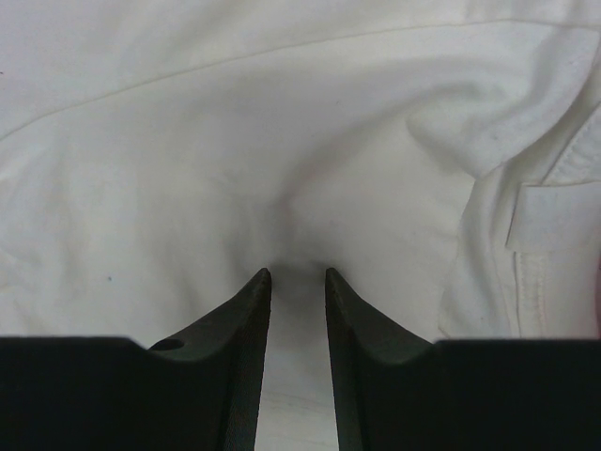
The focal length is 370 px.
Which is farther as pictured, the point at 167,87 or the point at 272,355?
the point at 272,355

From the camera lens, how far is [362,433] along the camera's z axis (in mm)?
69

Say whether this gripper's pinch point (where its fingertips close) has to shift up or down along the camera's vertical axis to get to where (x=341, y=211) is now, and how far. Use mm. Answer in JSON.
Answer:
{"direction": "up", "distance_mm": 26}

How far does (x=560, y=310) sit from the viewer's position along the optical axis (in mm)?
156

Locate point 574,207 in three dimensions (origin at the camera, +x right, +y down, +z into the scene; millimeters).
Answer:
(109, -9, 146)

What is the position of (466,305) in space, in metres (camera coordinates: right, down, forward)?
(0.071, 0.033, 0.157)

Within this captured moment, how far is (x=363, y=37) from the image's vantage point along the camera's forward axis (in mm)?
126

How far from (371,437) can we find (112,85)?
5.73 inches

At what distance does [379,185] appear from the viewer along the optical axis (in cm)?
14.0

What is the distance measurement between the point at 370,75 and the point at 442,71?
0.024 meters

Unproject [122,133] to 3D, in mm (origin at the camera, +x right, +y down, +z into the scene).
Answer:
(-70, -38, 144)

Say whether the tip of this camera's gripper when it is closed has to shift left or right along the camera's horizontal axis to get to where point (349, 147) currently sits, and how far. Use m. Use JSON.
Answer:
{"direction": "right", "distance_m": 0.019}

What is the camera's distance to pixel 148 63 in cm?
13.8

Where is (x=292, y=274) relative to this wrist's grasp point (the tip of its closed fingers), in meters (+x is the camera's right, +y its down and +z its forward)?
(-0.002, -0.001, 0.003)

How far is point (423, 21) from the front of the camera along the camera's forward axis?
123mm

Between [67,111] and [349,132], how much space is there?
0.110m

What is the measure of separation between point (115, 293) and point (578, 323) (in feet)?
0.661

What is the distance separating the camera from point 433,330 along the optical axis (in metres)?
0.158

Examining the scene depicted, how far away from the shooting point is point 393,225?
0.470 ft

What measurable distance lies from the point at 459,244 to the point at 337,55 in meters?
0.086

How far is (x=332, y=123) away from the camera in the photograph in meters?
0.130

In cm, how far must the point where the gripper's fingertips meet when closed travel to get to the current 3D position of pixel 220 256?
3.2

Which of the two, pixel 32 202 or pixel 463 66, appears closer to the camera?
pixel 463 66

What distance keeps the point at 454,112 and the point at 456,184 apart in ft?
0.087

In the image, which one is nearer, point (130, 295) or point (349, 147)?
point (349, 147)
